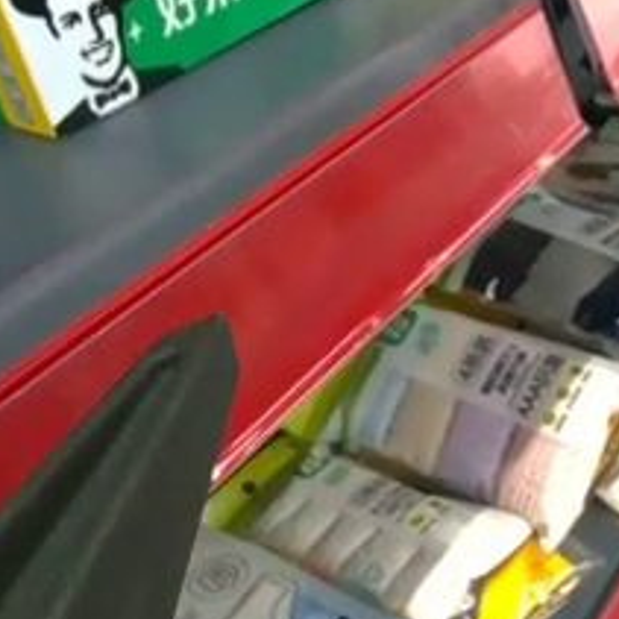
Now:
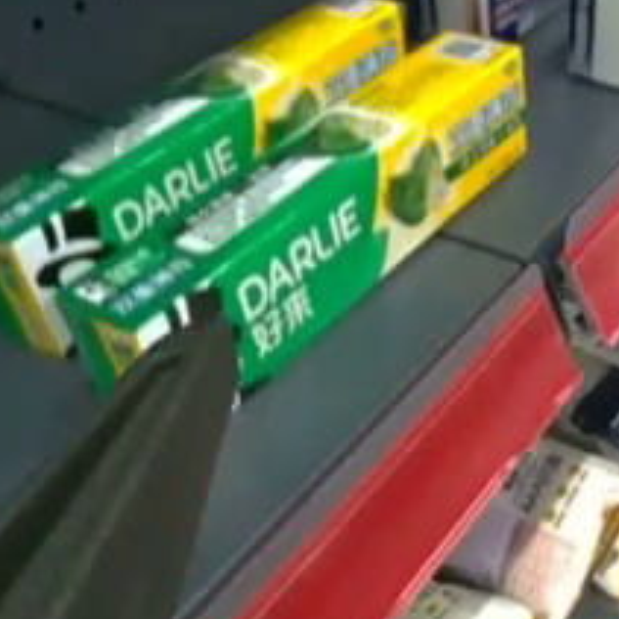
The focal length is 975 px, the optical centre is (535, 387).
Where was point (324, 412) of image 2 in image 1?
[248, 98]
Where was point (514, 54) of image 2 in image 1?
out of view
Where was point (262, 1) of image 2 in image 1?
out of view
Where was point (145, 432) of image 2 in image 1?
on the gripper
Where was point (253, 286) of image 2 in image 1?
out of view
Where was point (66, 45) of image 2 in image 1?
out of view
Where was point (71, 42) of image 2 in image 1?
out of view
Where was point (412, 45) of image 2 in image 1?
out of view
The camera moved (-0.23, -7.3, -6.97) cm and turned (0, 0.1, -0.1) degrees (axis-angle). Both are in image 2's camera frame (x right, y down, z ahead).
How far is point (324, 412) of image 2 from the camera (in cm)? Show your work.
In image 1: (248, 98)
Lens distortion: small
With the camera's turn undone = (248, 98) rotated by (0, -0.1, 0.1) degrees = (247, 97)
Disparity in y = 97 - 412 = -315 px
Pixels from centre = 97 - 387 = -290 px
Depth = (focal length * move down - pixels from centre * move ahead) / disparity = (975 * (-7.3) - (-290) * (-6.97)) / (-315) = (-7117.5 - 2021.3) / (-315) = -9138.8 / (-315) = 29.0 cm
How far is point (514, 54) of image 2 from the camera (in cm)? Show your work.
In image 1: out of view, so can't triangulate
Depth ≈ 36.0 cm
